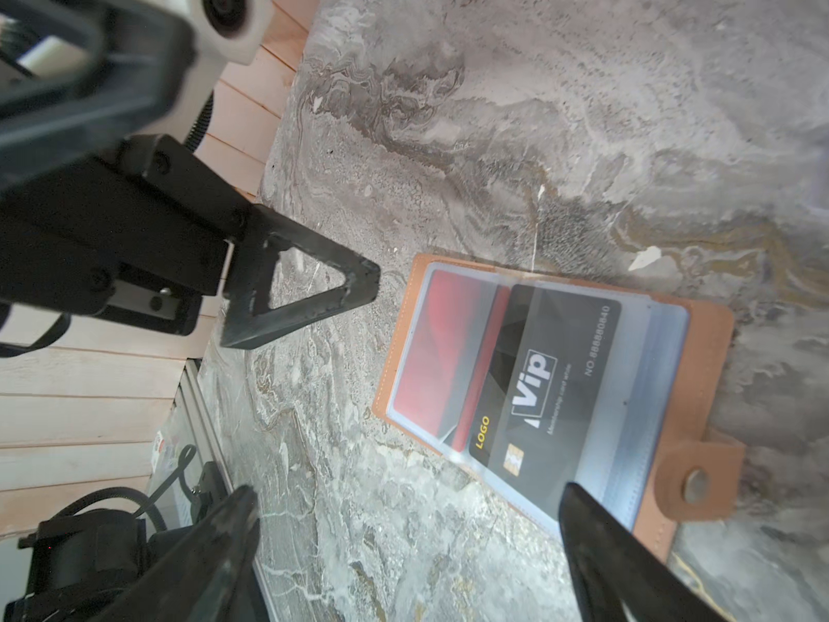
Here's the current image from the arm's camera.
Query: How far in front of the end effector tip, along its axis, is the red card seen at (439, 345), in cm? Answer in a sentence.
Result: Only counting the approach direction, the red card seen at (439, 345) is forward of the fingertip plane by 11.1 cm.
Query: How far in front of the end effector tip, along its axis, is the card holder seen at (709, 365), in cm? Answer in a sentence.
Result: Only counting the approach direction, the card holder seen at (709, 365) is forward of the fingertip plane by 4.2 cm.
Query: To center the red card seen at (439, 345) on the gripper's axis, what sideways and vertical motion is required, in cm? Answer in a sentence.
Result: To line the gripper up with the red card seen at (439, 345) in its own frame, it should move 1.5 cm to the right and 2.2 cm down.
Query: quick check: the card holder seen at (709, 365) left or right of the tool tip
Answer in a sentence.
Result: With respect to the fingers, the card holder seen at (709, 365) is located on the right.
